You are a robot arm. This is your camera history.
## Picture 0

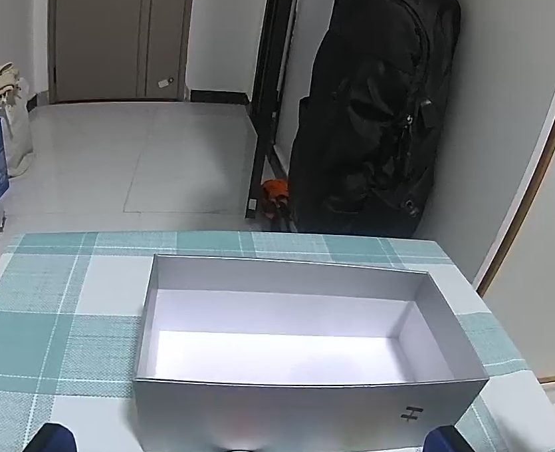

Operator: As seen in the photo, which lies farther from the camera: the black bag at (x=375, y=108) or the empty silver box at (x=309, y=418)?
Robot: the black bag
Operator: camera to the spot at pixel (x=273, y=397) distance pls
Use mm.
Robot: 169 mm
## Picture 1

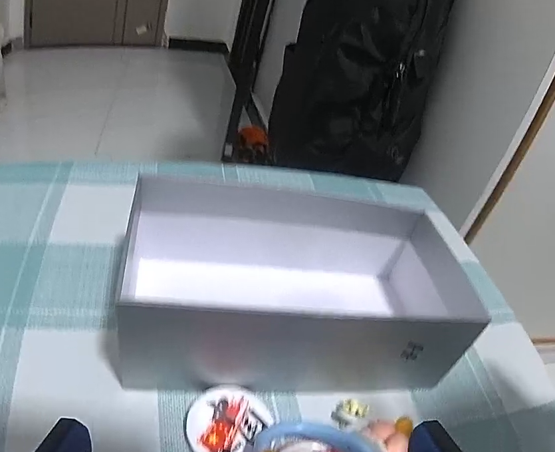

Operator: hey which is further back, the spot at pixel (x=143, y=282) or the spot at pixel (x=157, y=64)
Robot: the spot at pixel (x=157, y=64)
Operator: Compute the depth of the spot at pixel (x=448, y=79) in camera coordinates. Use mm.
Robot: 522 mm
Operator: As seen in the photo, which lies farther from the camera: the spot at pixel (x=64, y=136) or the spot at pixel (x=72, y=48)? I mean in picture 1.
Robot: the spot at pixel (x=72, y=48)
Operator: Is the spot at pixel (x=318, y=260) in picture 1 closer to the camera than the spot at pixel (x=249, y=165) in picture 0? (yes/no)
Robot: yes
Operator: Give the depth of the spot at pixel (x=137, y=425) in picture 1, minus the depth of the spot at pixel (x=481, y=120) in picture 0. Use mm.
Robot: -323 mm
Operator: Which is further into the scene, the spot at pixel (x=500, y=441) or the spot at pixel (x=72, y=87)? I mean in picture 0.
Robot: the spot at pixel (x=72, y=87)
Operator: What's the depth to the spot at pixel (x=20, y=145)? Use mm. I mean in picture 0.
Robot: 1353 mm
